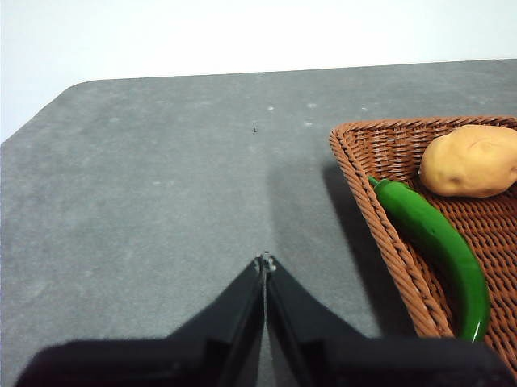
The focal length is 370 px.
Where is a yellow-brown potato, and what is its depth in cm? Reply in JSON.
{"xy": [471, 161], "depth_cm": 30.3}
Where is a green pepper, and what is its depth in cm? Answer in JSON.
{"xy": [415, 218], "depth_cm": 27.8}
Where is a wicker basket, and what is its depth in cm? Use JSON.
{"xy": [384, 148], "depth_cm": 37.3}
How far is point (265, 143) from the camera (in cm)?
47.4
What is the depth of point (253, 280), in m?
0.108
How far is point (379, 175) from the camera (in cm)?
37.4
